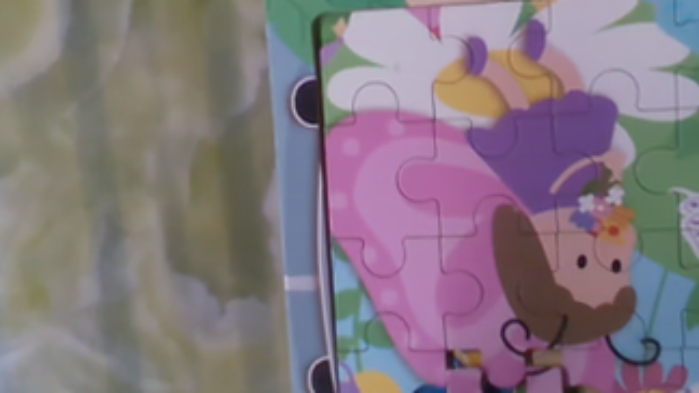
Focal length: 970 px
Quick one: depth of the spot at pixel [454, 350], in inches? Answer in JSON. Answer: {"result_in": 10}
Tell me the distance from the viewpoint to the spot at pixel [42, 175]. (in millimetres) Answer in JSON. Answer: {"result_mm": 286}
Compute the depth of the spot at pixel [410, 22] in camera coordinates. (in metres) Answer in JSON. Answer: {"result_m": 0.25}
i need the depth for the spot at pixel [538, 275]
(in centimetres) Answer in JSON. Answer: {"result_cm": 25}
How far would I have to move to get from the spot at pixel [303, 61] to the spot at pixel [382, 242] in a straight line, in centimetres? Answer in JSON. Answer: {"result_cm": 5}
